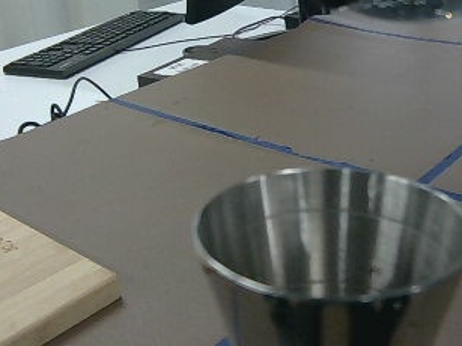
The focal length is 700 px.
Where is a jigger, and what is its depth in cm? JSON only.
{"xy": [334, 267], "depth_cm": 15.2}
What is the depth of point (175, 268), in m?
0.481
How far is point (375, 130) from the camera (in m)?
0.689
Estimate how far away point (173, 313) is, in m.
0.435
